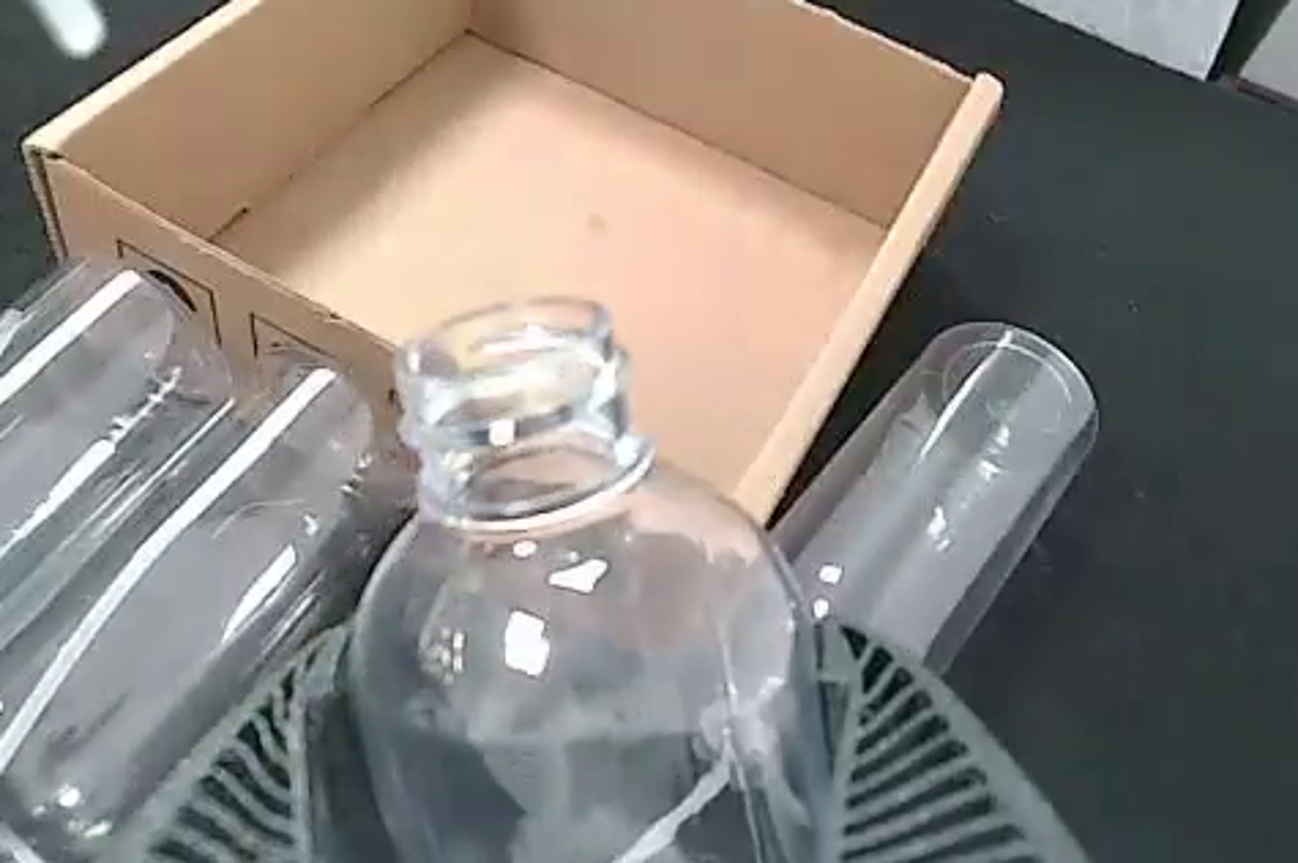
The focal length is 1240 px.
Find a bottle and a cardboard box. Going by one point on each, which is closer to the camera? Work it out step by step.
Bottle: at (588, 705), depth ≈ 10.0 cm
Cardboard box: at (495, 94), depth ≈ 33.3 cm
Compare the depths: 10.0 < 33.3
Closer to the camera: bottle
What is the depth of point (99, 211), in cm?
23.6
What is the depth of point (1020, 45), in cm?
38.9
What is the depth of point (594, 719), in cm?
10.0
